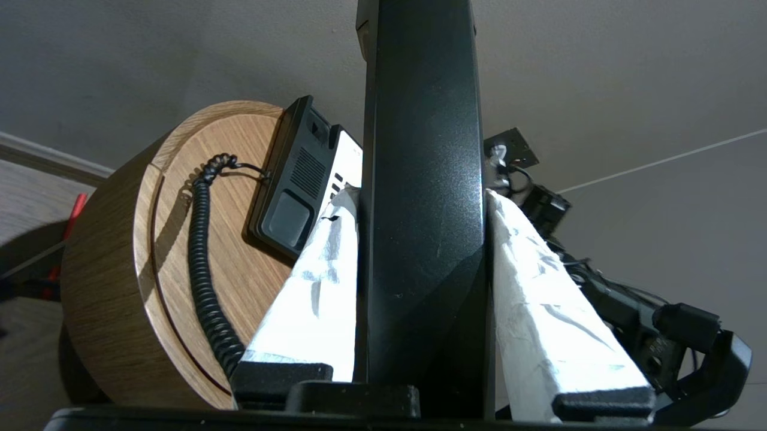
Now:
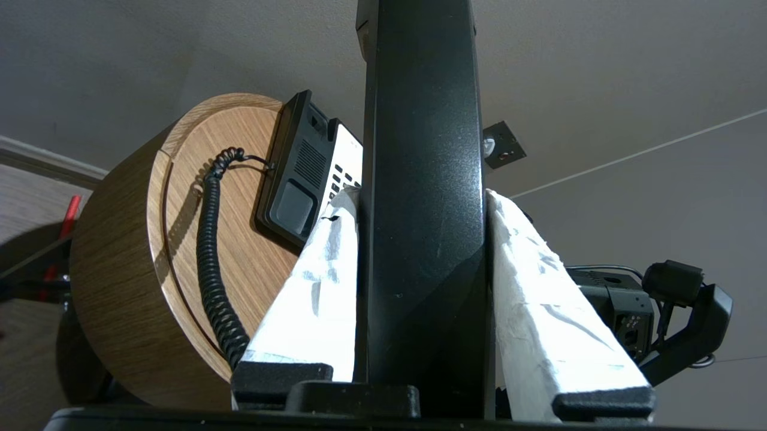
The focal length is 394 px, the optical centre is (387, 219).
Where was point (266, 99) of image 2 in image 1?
[266, 106]
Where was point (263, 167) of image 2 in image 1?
[259, 176]
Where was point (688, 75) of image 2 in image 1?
[714, 84]
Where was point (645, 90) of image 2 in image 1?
[666, 98]
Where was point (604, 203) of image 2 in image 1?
[619, 213]
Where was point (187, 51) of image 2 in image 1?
[187, 54]
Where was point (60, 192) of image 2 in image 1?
[66, 190]
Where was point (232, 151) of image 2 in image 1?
[225, 157]
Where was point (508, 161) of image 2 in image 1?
[520, 168]
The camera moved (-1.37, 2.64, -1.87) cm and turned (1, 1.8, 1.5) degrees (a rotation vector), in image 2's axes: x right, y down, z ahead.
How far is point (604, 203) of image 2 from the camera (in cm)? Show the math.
Match in image 1: (619, 213)
Lens distortion: small
Corrected for the turn = (619, 213) rotated by (-1, -1.8, -1.5) degrees = (602, 214)
Disparity in y = 214 - 203 = 11 px
Pixels from centre = 214 - 219 = -5 px
Depth = (focal length × move down - pixels from centre × move ahead) / disparity = (394 × 2.64 - (-5) × (-1.87)) / 11 = (1040.16 - 9.35) / 11 = 1030.81 / 11 = 93.7 cm
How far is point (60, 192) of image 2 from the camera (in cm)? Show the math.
Match in image 1: (66, 190)
Lens distortion: small
Corrected for the turn = (66, 190) rotated by (-1, -1.8, -1.5) degrees = (45, 205)
Disparity in x = 45 - 60 = -15 px
Pixels from centre = 45 - 387 = -342 px
Depth = (focal length × move right - pixels from centre × move ahead) / disparity = (394 × (-1.37) - (-342) × (-1.87)) / (-15) = (-539.78 - 639.54) / (-15) = -1179.32 / (-15) = 78.6 cm
